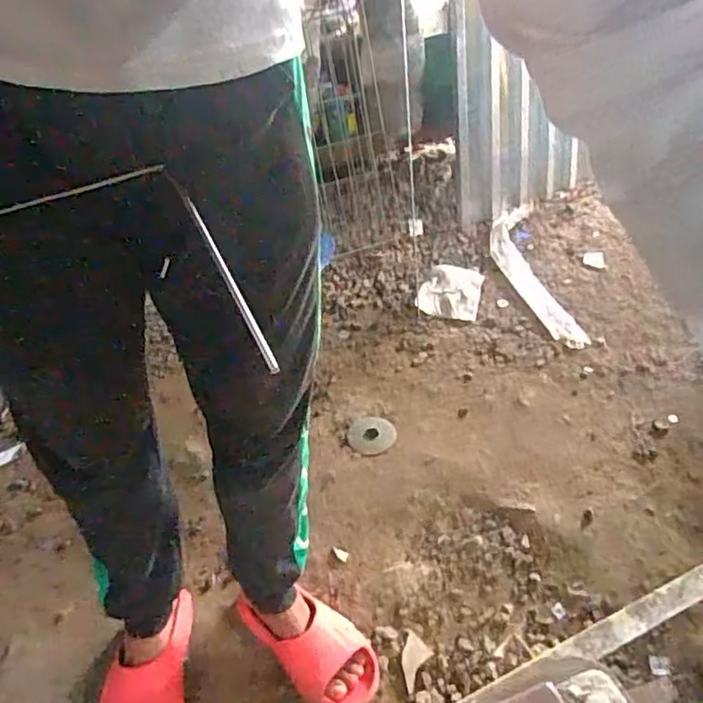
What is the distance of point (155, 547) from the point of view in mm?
842

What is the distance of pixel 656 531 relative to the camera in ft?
3.469

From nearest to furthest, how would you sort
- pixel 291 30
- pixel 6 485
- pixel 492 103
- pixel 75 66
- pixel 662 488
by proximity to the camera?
pixel 75 66
pixel 291 30
pixel 662 488
pixel 6 485
pixel 492 103

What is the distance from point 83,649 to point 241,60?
36.09 inches

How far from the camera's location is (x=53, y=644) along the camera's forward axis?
38.19 inches

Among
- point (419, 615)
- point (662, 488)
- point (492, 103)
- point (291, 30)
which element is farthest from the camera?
point (492, 103)

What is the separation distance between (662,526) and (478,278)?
0.723m

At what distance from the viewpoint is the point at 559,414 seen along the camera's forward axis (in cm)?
123.6

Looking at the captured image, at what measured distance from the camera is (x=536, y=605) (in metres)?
0.977

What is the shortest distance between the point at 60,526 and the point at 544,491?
89.3 cm

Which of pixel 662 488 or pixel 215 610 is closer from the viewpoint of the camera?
pixel 215 610

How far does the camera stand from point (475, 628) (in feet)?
3.136

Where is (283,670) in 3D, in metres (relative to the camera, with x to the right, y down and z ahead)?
(-0.102, 0.483, 0.927)

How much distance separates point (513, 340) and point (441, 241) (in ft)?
1.381

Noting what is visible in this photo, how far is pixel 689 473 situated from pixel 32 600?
118.8 cm

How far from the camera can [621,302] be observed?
147.7 cm

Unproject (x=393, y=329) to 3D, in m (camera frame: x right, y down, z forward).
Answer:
(0.102, -0.053, 1.467)

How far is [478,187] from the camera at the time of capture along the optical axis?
66.14 inches

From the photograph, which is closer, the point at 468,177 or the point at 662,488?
the point at 662,488

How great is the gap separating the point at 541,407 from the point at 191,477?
0.716 meters

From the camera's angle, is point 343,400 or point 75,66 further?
point 343,400

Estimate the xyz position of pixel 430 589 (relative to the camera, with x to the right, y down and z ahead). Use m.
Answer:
(0.131, 0.392, 1.009)

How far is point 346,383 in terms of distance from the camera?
1.360 m
